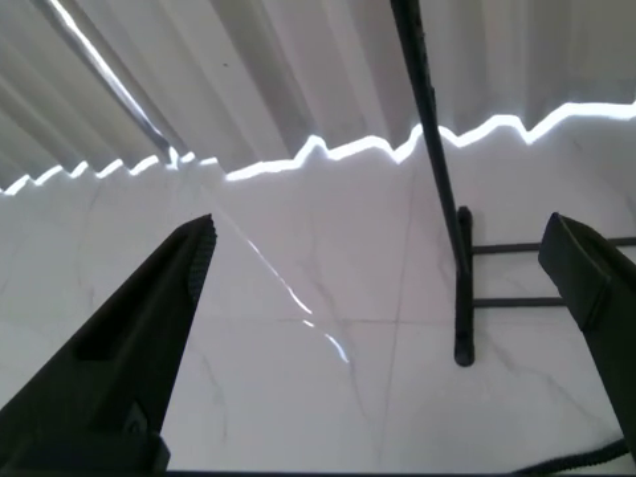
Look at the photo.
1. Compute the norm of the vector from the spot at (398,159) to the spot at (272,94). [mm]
438
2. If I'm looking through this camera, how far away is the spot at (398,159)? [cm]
127.2
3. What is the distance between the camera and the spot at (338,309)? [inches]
41.5
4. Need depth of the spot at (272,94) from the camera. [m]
1.342
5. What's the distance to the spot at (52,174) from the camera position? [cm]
187.4
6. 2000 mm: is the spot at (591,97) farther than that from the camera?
no
